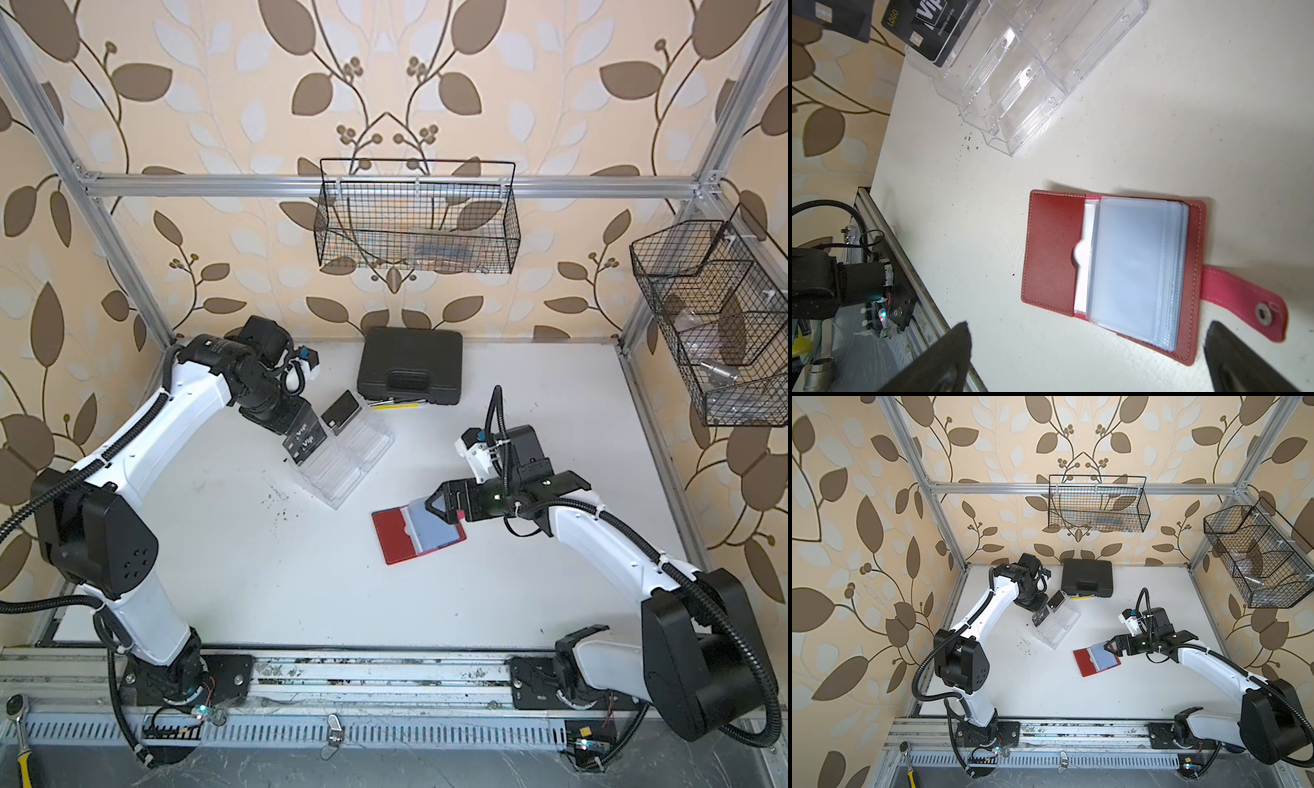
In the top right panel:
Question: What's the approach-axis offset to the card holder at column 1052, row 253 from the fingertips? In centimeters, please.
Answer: 10.9 cm.

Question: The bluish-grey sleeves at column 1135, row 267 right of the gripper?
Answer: Yes.

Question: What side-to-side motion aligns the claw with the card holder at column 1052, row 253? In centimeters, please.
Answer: Left: 3.0 cm.

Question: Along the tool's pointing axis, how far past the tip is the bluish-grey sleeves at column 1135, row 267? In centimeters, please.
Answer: 7.6 cm.

